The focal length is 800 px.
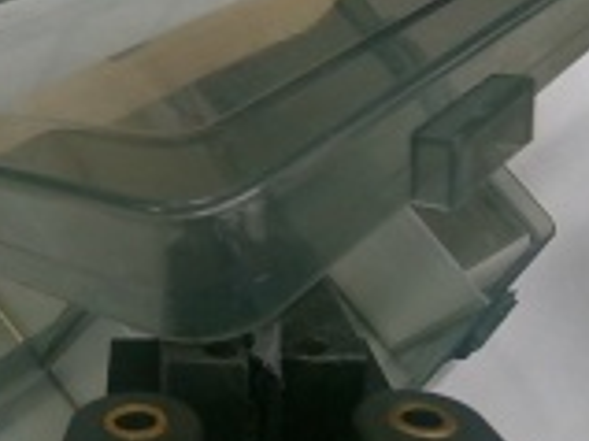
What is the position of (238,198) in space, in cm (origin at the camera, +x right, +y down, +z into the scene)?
(-0.5, -0.2, 6.9)

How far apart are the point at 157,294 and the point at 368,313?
174mm

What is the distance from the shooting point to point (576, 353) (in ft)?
1.016

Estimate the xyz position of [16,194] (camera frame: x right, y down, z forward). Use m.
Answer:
(-0.028, -0.003, 0.078)

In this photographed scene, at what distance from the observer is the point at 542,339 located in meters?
0.304

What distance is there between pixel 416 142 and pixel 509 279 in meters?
0.168

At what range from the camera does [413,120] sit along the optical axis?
8.8cm

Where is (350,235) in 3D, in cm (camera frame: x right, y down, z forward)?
(0.5, 0.2, 8.2)

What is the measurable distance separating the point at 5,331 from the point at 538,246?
0.529 feet

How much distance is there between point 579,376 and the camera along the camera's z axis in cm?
30.5

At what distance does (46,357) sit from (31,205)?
125mm

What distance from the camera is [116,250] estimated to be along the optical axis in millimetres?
73

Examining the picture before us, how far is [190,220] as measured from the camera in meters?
0.068

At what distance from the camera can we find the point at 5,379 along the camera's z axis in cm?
18.5

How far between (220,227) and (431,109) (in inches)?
1.28

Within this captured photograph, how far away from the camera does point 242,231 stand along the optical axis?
0.070 metres

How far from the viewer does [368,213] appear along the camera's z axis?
84mm
